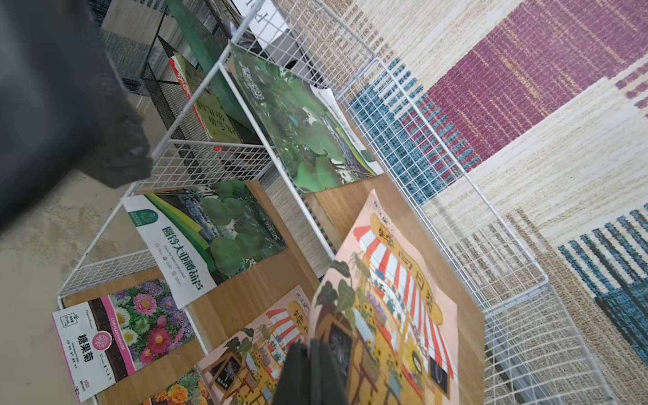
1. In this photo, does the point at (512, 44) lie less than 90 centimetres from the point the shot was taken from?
Yes
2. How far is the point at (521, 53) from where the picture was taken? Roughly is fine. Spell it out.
Forty-one centimetres
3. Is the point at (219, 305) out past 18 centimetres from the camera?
Yes
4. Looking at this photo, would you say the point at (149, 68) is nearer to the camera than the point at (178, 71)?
No
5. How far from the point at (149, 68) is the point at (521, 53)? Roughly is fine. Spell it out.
Seventy-six centimetres
